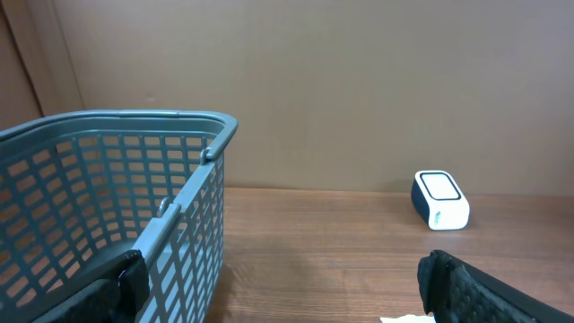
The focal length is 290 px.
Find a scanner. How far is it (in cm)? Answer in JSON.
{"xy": [440, 199], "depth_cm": 62.3}
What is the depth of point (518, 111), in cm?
66.1
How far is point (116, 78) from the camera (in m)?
0.696
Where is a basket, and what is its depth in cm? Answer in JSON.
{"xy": [179, 206], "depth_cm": 22.0}
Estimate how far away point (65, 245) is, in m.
0.481
